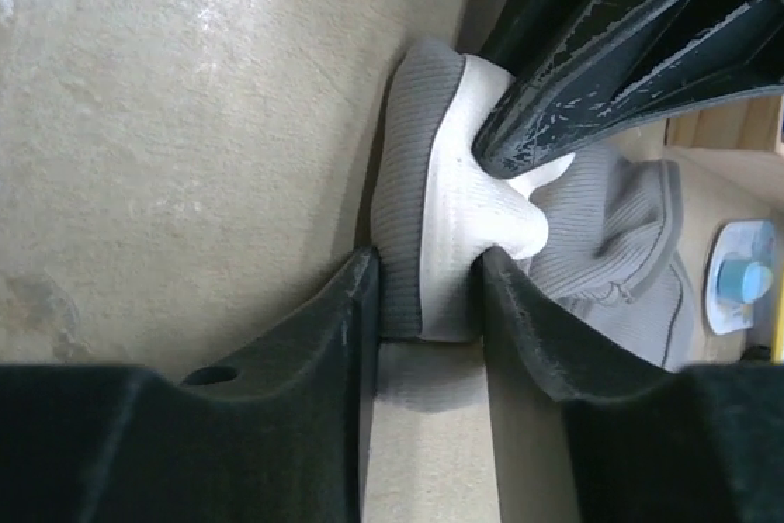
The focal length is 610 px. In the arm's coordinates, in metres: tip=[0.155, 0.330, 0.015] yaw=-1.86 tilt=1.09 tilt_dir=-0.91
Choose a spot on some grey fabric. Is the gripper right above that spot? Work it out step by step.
Grey fabric: pixel (427, 76)
Going straight down, the gripper lands at: (430, 258)
Error right in the picture ≈ 0.004 m
Error up in the picture ≈ 0.044 m
Picture right, in the arm's axes = (cos(yaw), sin(yaw)) = (cos(-1.86), sin(-1.86)) = (-0.285, -0.958)
Picture up, in the arm's axes = (-sin(yaw), cos(yaw)) = (0.958, -0.285)
Move = error right × picture right + error up × picture up = 0.004 × (-0.285, -0.958) + 0.044 × (0.958, -0.285) = (0.041, -0.016) m
New position = tip + move = (0.155, 0.330) + (0.041, -0.016) = (0.196, 0.314) m
Distance to move = √(0.041² + (-0.016)²) = 0.044 m
Lined up (within 0.02 m)? 0.044 ≥ 0.02, so no
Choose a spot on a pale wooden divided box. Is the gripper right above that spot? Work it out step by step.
Pale wooden divided box: pixel (729, 137)
Going straight down, the gripper lands at: (430, 258)
Error right in the picture ≈ 0.186 m
Error up in the picture ≈ 0.030 m
Picture right, in the arm's axes = (cos(yaw), sin(yaw)) = (cos(-1.86), sin(-1.86)) = (-0.285, -0.958)
Picture up, in the arm's axes = (-sin(yaw), cos(yaw)) = (0.958, -0.285)
Move = error right × picture right + error up × picture up = 0.186 × (-0.285, -0.958) + 0.030 × (0.958, -0.285) = (-0.024, -0.187) m
New position = tip + move = (0.155, 0.330) + (-0.024, -0.187) = (0.131, 0.143) m
Distance to move = √((-0.024)² + (-0.187)²) = 0.189 m
Lined up (within 0.02 m)? 0.189 ≥ 0.02, so no
